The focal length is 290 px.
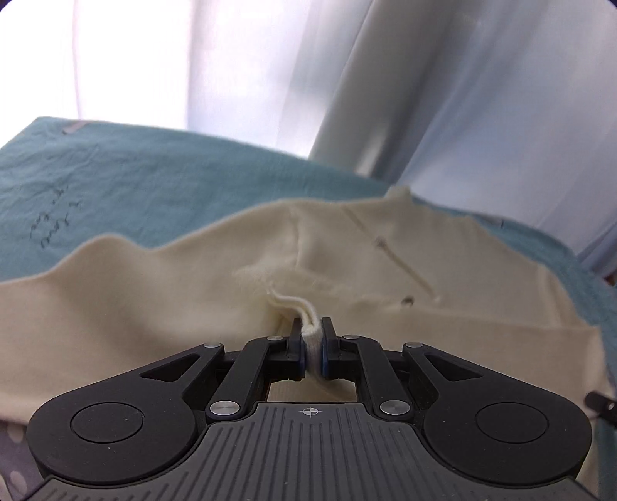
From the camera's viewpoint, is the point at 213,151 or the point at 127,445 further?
the point at 213,151

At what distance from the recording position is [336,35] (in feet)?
0.95

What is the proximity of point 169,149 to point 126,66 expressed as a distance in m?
0.22

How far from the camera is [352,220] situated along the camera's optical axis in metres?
0.25

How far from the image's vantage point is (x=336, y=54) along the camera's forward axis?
0.31 meters

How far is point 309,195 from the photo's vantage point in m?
0.28

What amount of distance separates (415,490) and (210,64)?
0.46m

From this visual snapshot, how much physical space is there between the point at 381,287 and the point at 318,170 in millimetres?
157

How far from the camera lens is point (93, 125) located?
282 mm

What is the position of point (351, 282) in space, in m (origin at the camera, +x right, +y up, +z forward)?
(0.030, -0.018, 0.202)

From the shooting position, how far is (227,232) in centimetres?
19.8

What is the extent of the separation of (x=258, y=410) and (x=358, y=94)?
0.39 meters

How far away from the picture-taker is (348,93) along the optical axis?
0.34 meters

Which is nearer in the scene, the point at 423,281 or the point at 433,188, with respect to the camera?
the point at 423,281

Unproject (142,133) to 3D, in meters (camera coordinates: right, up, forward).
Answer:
(-0.203, 0.150, 0.285)

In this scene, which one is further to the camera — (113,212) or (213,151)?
(213,151)

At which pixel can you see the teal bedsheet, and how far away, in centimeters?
(154, 185), 23.4 centimeters

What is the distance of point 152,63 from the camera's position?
0.31m
